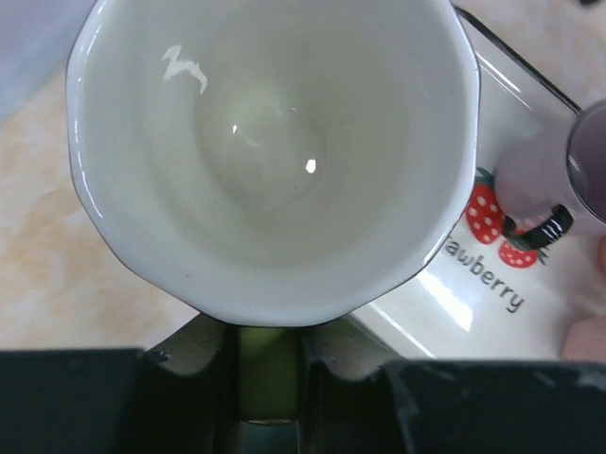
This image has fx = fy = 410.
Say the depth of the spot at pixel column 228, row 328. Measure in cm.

Estimated at 9.1 cm.

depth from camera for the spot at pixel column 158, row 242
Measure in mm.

90 mm or so.

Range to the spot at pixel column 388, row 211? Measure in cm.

Maybe 10.2 cm.

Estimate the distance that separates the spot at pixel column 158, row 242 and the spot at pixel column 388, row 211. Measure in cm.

Around 5.5 cm, point to point.

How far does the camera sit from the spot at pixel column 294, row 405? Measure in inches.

The camera is 3.6 in from the spot at pixel column 294, row 405.

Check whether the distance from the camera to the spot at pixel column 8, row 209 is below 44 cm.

yes

